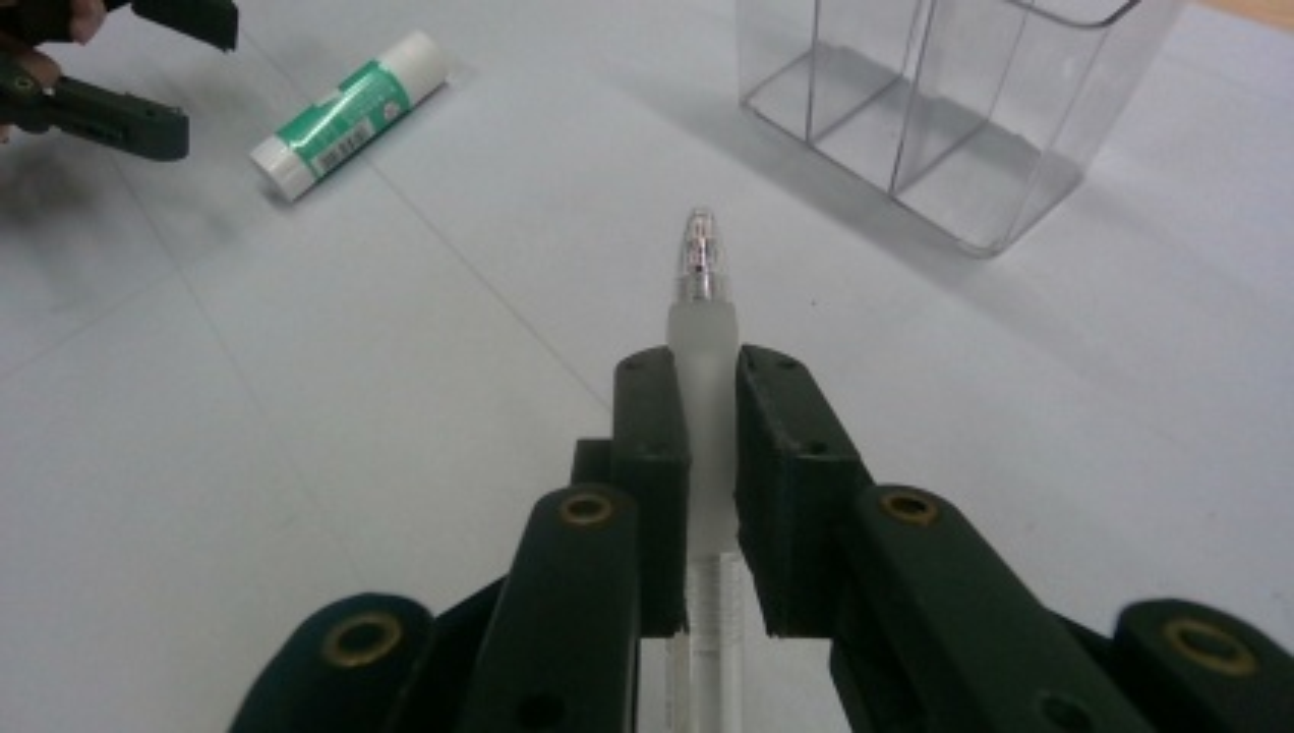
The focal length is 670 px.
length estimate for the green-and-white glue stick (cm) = 9.7
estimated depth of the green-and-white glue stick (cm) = 28.9
